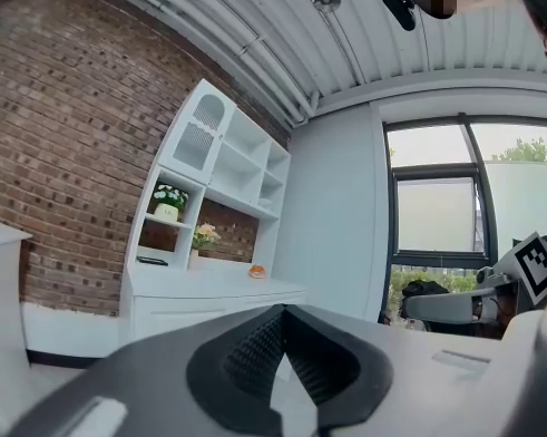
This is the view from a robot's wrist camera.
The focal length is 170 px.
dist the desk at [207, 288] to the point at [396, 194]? 5.7 feet.
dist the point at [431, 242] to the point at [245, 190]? 5.6 feet.
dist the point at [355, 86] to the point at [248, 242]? 7.2 feet.
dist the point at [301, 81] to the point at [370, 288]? 7.7 feet.
